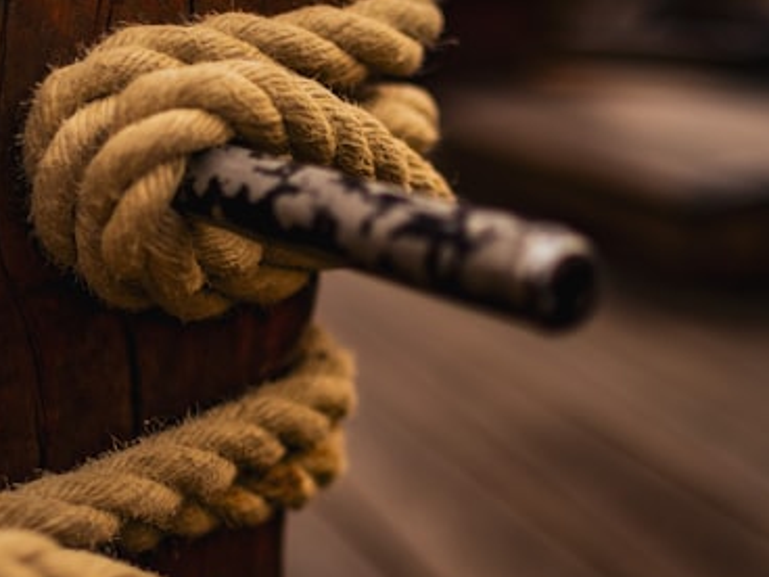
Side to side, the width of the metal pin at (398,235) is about 0.021m.
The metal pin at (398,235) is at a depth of 0.397m.
